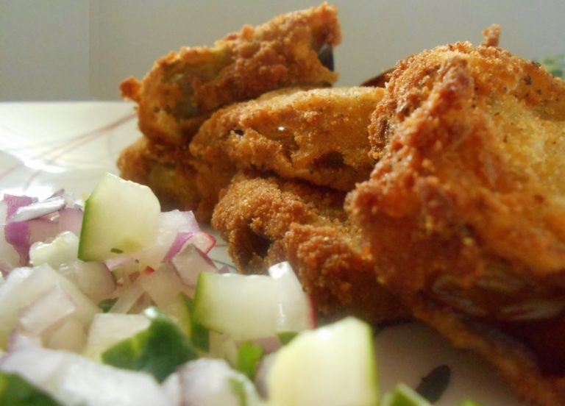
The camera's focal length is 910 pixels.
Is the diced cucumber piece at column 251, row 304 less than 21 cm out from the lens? yep
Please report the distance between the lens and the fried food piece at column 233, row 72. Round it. Roughly 19 cm from the viewpoint.
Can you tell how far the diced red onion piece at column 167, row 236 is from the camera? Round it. The diced red onion piece at column 167, row 236 sits about 15 cm away.
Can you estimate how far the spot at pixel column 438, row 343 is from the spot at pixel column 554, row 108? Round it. ~4 cm
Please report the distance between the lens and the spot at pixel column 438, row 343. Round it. It's 14 cm away.
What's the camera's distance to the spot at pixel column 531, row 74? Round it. About 15 cm.
